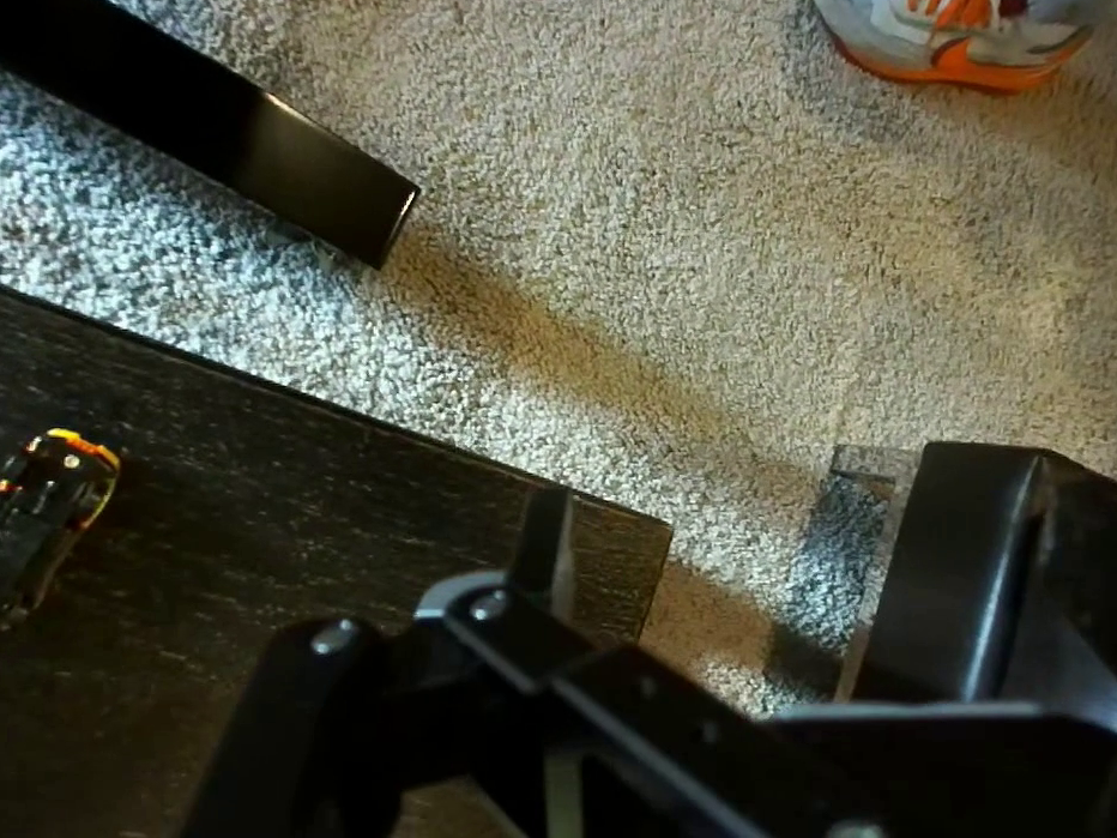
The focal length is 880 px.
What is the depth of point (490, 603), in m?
0.115
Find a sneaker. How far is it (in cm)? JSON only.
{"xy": [924, 26], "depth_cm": 87.2}
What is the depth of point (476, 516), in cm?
38.1
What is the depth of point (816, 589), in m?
0.927
